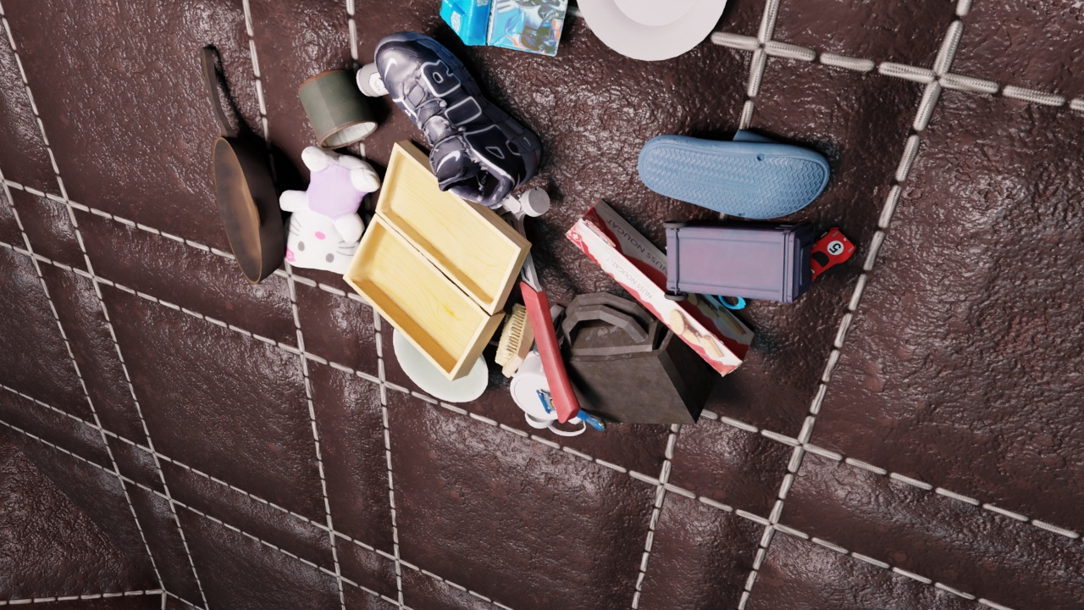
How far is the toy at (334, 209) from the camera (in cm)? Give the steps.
Opposite edges: (342, 154), (303, 267)
Physical size across the line of sight ≈ 18.2 cm
Size in pixels = √((342 - 303)² + (267 - 154)²) = 120 px
Focal length ≈ 780 px
Distance from the camera = focal length · physical size / size in pixels = 780 · 18.2 / 120 = 118.3 cm
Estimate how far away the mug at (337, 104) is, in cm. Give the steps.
Opposite edges: (322, 72), (352, 144)
Physical size across the line of sight ≈ 10.7 cm
Size in pixels = √((352 - 322)² + (144 - 72)²) = 78 px
Distance from the camera = focal length · physical size / size in pixels = 780 · 10.7 / 78 = 107.0 cm
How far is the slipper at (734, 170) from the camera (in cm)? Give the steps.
Opposite edges: (641, 149), (824, 189)
Physical size across the line of sight ≈ 21.7 cm
Size in pixels = √((824 - 641)² + (189 - 149)²) = 187 px
Distance from the camera = focal length · physical size / size in pixels = 780 · 21.7 / 187 = 90.5 cm
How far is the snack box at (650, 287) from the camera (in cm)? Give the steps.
Opposite edges: (582, 215), (743, 359)
Physical size across the line of sight ≈ 27.8 cm
Size in pixels = √((743 - 582)² + (359 - 215)²) = 216 px
Distance from the camera = focal length · physical size / size in pixels = 780 · 27.8 / 216 = 100.4 cm
